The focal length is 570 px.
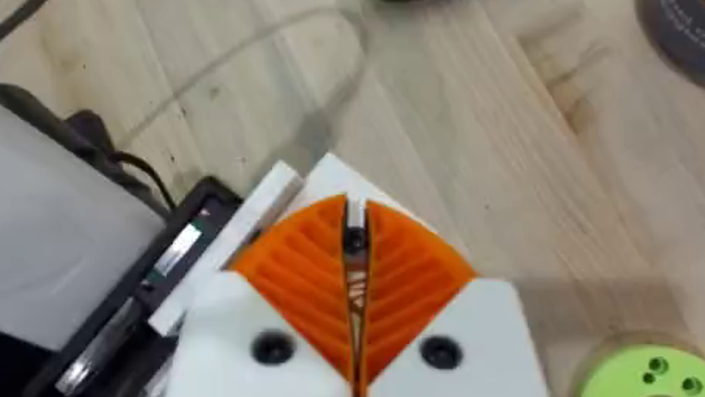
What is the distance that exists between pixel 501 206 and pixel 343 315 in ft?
0.76

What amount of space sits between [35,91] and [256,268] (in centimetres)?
35.4

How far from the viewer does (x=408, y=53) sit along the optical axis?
1.187 ft

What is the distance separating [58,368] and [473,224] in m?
0.23

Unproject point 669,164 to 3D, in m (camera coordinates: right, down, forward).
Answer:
(0.178, -0.019, 0.324)

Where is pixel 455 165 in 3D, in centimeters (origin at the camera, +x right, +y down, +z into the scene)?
(6.2, -2.0, 34.5)

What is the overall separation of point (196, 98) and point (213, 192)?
0.21 meters

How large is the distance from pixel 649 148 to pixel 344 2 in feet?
0.68

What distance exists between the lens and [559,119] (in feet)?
1.11

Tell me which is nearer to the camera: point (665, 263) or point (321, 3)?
point (665, 263)

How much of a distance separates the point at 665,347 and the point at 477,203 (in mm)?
123

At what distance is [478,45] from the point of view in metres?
0.35

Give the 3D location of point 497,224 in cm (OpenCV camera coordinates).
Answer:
(8.5, 1.6, 33.6)

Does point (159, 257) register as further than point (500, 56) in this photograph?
No

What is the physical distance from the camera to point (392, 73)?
1.186ft

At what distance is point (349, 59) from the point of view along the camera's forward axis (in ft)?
1.21

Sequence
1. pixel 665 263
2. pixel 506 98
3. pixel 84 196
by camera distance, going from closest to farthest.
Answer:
1. pixel 84 196
2. pixel 665 263
3. pixel 506 98

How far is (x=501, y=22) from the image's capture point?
0.35 meters

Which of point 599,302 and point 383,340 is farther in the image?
point 599,302

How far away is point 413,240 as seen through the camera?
5.93 inches

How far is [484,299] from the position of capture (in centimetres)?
12.8

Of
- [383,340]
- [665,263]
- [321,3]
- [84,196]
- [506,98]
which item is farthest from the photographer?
[321,3]

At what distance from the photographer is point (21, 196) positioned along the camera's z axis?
0.536 ft
